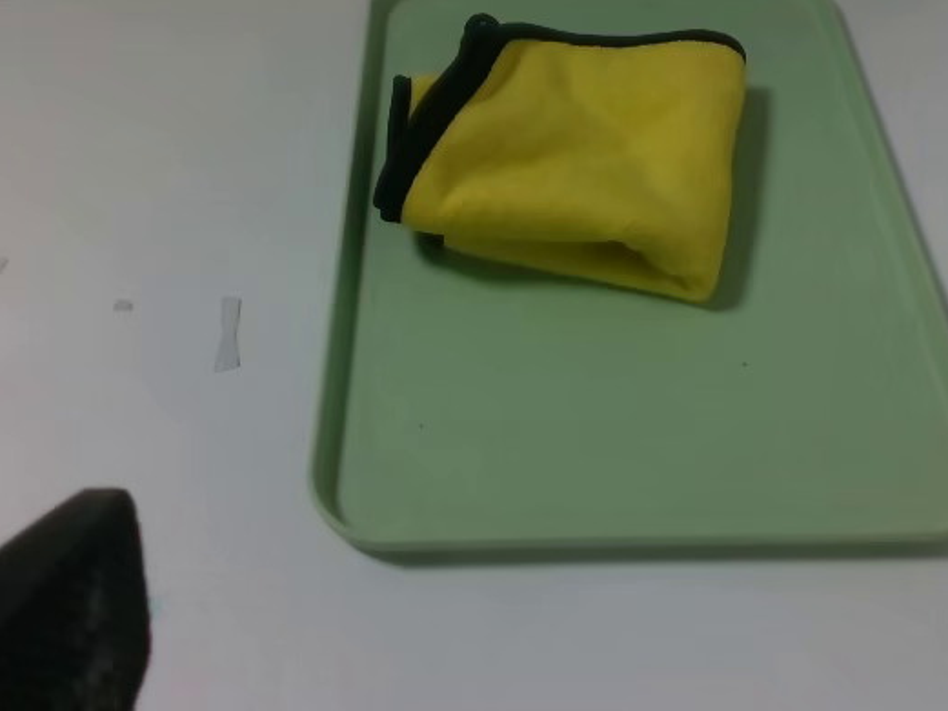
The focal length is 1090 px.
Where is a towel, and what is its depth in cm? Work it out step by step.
Position in the image: (584, 175)
Edges: (390, 111), (732, 172)
Span in the image = sqrt((732 - 390)^2 + (172 - 111)^2) = 347 px
Physical span ≈ 16.3 cm
Distance from the camera = focal length * physical span / span in the image = 1090 * 16.3 / 347 = 51.2 cm
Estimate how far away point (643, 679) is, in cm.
37.6
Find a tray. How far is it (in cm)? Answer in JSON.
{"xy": [648, 439], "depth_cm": 43.8}
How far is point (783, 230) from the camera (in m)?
0.513
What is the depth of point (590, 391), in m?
0.454
